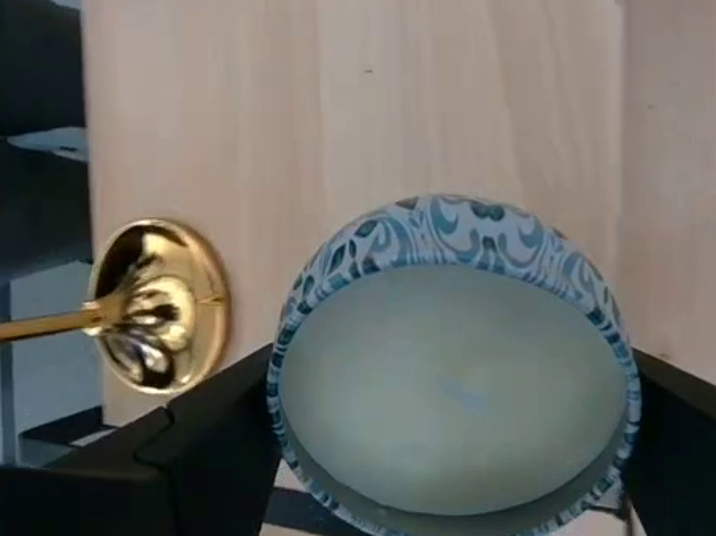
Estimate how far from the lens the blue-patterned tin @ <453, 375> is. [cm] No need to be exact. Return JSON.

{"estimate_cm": 8}

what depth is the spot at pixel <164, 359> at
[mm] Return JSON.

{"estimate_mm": 186}

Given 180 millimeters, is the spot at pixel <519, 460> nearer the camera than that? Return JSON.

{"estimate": true}

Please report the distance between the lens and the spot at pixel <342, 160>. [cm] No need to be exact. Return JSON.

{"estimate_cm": 16}

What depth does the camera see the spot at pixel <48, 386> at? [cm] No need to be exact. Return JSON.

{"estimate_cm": 167}

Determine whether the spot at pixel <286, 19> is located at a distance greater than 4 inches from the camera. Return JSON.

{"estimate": true}

